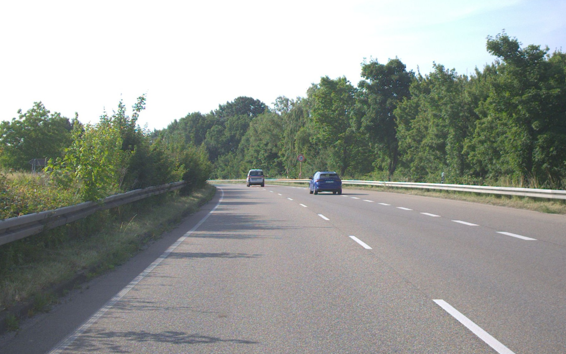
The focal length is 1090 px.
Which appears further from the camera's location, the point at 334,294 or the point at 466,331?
the point at 334,294

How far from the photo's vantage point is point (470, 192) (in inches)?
2241

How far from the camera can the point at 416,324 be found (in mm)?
10681

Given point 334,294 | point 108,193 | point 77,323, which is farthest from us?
point 108,193

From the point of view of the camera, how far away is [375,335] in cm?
1016

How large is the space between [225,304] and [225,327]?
184cm

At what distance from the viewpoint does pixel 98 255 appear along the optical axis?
16841 mm

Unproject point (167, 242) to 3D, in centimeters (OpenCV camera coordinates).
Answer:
(-243, 137, 2285)

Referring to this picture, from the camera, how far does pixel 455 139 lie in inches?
2646

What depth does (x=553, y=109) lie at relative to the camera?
48359 millimetres

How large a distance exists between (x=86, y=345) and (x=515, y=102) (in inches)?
1627

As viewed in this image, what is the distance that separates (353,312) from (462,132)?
5274 centimetres

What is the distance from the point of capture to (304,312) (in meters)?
11.8

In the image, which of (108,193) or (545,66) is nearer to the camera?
(108,193)

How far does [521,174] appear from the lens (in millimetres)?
55940

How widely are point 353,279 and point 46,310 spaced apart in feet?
16.4

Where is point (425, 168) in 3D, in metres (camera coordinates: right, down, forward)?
(10.06, -0.60, 76.75)

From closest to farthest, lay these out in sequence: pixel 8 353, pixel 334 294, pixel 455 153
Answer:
pixel 8 353 → pixel 334 294 → pixel 455 153

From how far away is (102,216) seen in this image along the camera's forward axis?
68.0 ft

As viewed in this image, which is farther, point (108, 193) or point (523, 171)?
point (523, 171)

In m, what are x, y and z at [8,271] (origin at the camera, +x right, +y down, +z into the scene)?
(-3.37, 1.15, 13.38)

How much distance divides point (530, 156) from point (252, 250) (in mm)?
31141

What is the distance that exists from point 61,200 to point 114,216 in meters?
6.08
